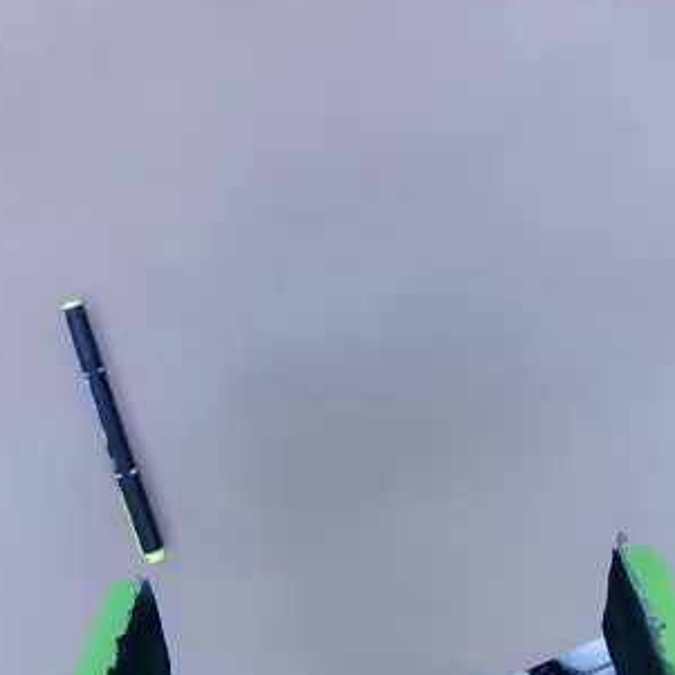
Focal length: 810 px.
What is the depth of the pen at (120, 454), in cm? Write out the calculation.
Physical size ≈ 13.3 cm
Edges: (69, 301), (156, 558)
Size in pixels = √((156 - 69)² + (558 - 301)²) = 271 px
Distance = focal length · physical size / size in pixels = 810 · 13.3 / 271 = 39.8 cm
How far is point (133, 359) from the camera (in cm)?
37.6
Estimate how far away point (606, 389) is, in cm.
35.6
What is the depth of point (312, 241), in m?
0.36
